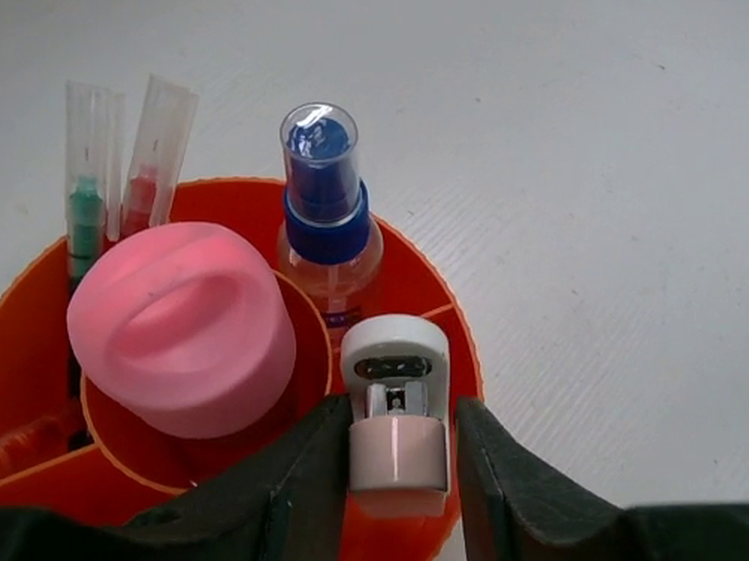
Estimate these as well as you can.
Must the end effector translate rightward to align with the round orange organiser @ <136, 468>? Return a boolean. false
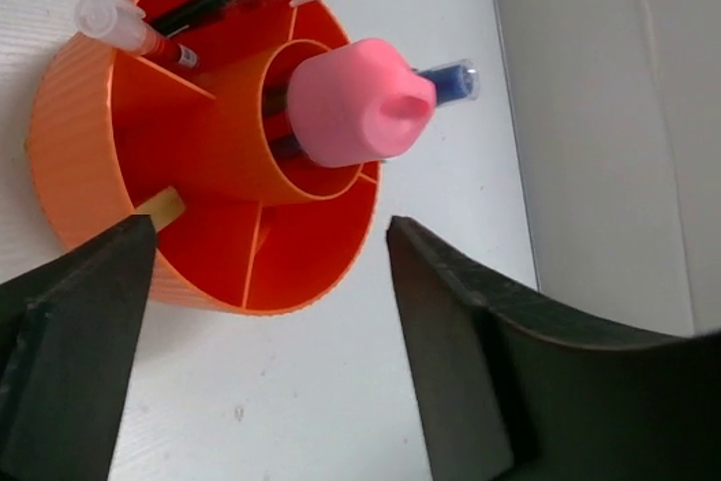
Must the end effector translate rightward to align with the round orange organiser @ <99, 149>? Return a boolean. false
